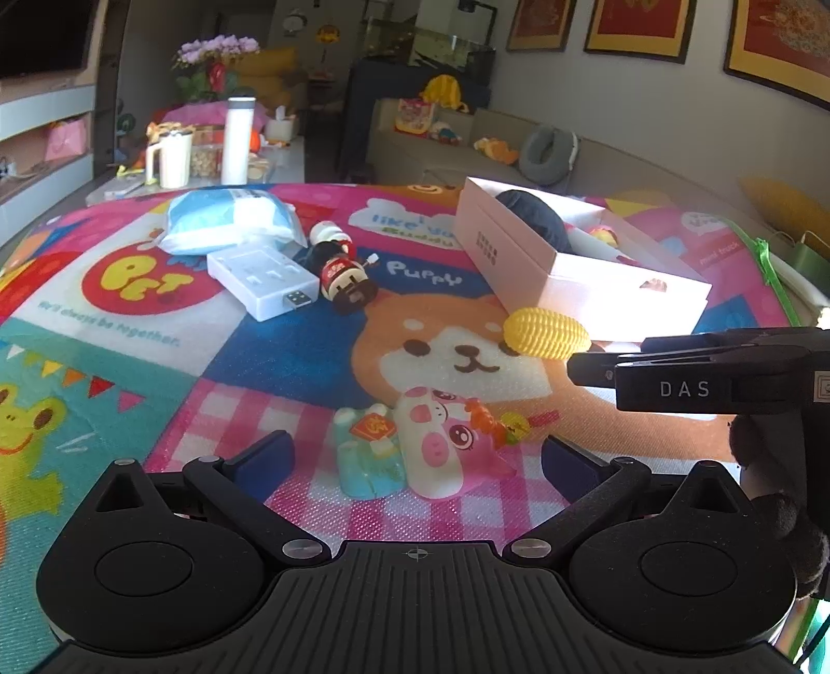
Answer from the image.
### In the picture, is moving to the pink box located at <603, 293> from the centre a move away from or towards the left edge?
away from

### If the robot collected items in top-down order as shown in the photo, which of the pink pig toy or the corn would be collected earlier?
the corn

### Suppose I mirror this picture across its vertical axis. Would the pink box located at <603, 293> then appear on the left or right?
left

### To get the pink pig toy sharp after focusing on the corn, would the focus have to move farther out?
no

